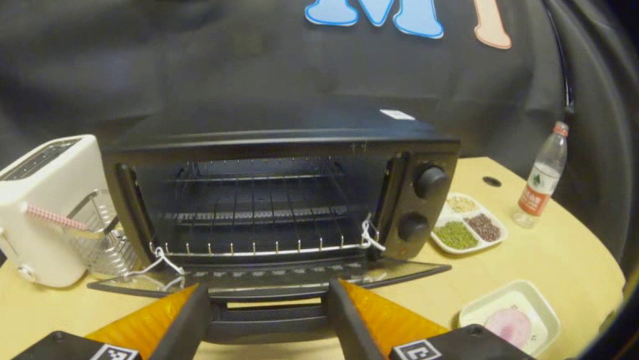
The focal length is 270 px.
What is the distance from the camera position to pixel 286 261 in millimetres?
311

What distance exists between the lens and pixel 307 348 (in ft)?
0.708

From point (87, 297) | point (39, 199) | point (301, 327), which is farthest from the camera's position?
point (87, 297)

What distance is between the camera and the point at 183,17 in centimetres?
35.2

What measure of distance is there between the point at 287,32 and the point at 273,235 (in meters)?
0.407

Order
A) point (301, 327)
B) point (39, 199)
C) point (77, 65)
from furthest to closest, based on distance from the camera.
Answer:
point (77, 65)
point (39, 199)
point (301, 327)

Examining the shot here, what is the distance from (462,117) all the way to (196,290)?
0.728 m

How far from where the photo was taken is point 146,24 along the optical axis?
33.1 centimetres

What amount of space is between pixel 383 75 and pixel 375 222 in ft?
1.276

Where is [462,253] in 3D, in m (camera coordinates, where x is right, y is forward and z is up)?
(0.225, 0.352, -0.126)

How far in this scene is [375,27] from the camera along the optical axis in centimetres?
46.6

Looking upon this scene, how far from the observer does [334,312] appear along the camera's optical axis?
5.20 inches

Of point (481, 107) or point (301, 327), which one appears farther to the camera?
point (481, 107)

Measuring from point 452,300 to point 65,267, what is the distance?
1.632ft

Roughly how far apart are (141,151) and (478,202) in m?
0.567

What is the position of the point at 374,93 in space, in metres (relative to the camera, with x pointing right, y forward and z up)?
(0.124, 0.536, 0.204)

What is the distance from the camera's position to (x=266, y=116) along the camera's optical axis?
0.268m

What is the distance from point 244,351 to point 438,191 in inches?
10.42

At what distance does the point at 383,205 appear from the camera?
27.5cm

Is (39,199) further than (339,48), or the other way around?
(339,48)

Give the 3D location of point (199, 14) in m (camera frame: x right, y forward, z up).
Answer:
(-0.199, 0.359, 0.345)

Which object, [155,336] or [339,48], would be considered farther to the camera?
[339,48]

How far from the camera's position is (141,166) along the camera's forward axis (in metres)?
0.200
